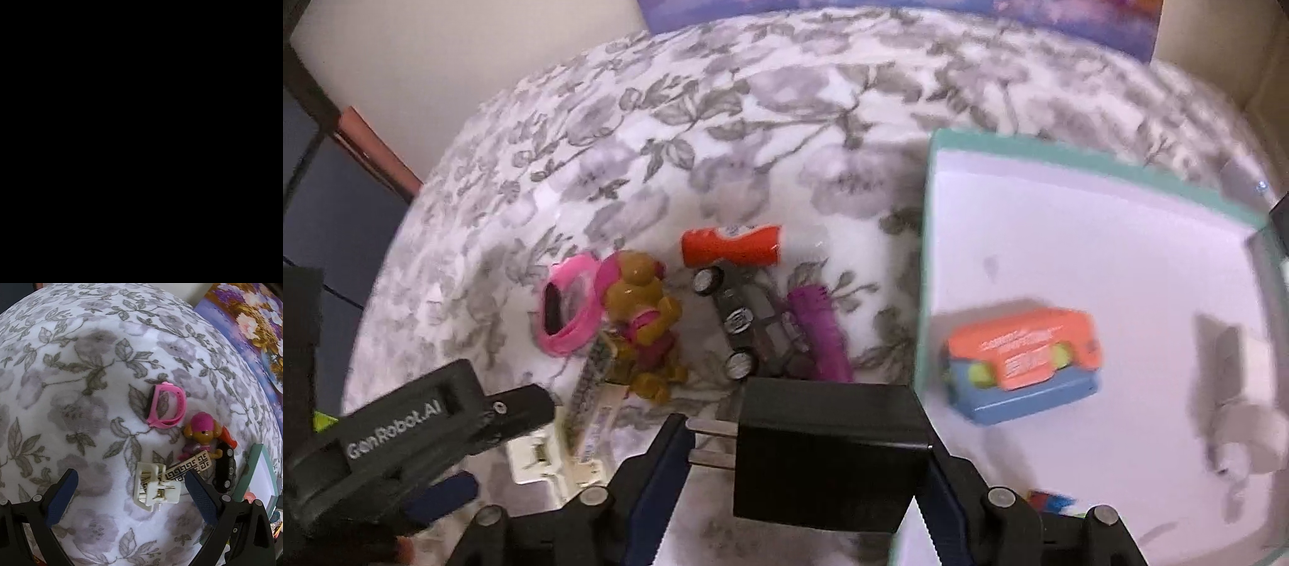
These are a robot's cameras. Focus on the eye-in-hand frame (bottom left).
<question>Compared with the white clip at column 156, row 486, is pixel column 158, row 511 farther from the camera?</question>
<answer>yes</answer>
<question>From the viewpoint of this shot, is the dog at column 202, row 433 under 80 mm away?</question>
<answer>no</answer>
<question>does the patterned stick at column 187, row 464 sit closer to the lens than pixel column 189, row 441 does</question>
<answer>yes</answer>
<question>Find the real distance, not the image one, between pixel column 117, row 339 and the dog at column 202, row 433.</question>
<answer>approx. 184 mm</answer>
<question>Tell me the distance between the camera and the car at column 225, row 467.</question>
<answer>approx. 152 mm</answer>
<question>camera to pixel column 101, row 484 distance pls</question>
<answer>approx. 135 mm</answer>
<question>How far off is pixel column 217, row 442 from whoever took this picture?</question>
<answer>approx. 189 mm</answer>
